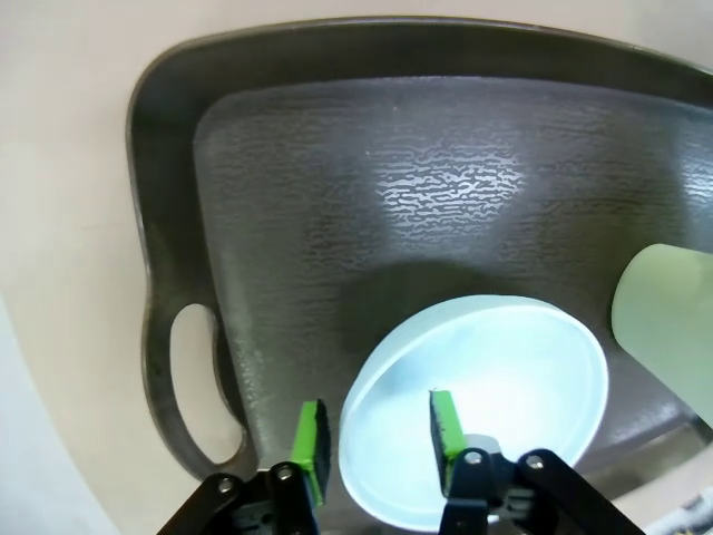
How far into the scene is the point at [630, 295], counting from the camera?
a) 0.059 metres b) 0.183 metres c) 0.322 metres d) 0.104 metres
b
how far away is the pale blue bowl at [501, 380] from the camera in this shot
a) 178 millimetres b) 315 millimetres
a
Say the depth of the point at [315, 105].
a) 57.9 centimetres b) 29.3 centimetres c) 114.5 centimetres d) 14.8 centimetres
d
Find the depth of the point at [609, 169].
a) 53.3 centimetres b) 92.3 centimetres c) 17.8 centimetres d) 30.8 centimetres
c
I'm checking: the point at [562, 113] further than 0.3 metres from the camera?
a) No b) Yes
a
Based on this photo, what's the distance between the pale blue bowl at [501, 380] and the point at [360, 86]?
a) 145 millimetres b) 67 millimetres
a
